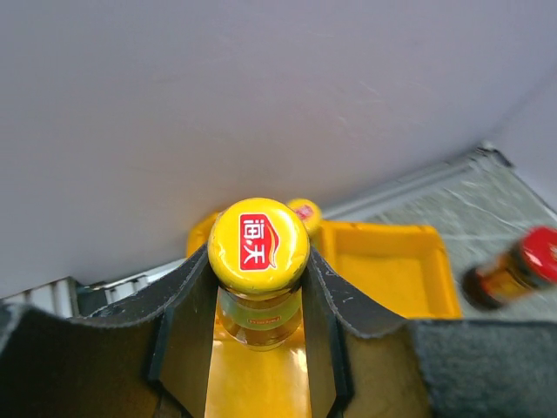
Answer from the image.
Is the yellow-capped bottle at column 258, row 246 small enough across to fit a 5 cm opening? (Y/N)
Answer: Y
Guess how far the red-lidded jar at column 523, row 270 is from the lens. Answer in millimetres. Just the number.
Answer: 371
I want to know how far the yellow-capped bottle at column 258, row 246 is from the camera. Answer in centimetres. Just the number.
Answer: 11.1
